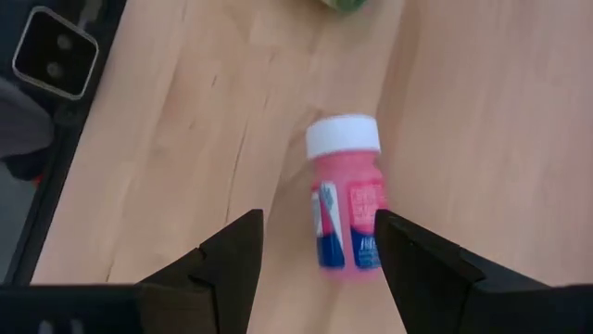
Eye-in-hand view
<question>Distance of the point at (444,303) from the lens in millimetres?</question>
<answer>roughly 66 mm</answer>
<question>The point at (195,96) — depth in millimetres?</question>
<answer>roughly 199 mm</answer>
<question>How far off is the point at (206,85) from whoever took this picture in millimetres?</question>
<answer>roughly 198 mm</answer>
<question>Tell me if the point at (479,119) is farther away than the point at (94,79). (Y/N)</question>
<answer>N</answer>
